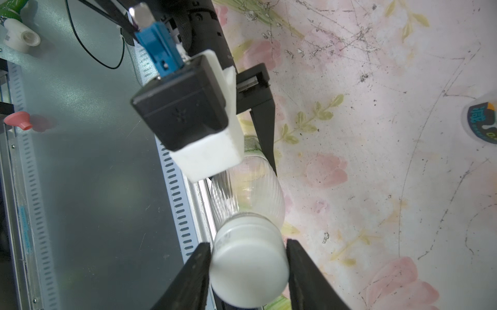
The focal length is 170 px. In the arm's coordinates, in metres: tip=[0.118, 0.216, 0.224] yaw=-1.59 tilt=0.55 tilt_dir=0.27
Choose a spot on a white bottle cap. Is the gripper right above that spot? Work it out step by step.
White bottle cap: at (248, 268)
Where the gripper would land: (268, 189)
Error right in the image ≈ 0.003 m
Error up in the image ≈ -0.001 m
Image right, in the arm's axes = (cos(yaw), sin(yaw)) = (cos(-1.59), sin(-1.59)) = (-0.019, -1.000)
Image up, in the arm's axes = (-sin(yaw), cos(yaw)) = (1.000, -0.019)
Move = error right × image right + error up × image up = 0.003 × (-0.019, -1.000) + (-0.001) × (1.000, -0.019) = (-0.001, -0.003) m
Target = tip + move = (0.118, 0.216) + (-0.001, -0.003) = (0.117, 0.213) m
Length of the move = √((-0.001)² + (-0.003)²) = 0.003 m
Lined up (within 0.02 m)? 0.003 < 0.02, so yes
